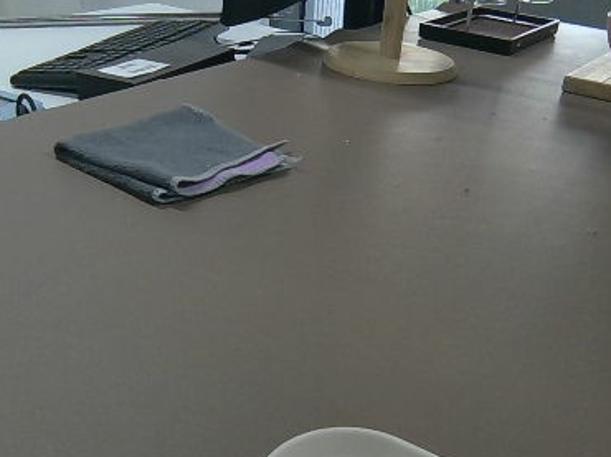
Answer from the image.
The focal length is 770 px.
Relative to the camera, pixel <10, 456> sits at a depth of 28.1 cm.
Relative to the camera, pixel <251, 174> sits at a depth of 53.0 cm.
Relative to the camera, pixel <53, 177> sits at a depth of 52.1 cm.
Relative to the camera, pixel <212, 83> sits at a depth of 75.3 cm.
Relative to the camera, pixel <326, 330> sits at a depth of 36.7 cm.
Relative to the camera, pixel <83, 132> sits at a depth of 60.1 cm.
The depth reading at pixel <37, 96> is 101.6 cm.
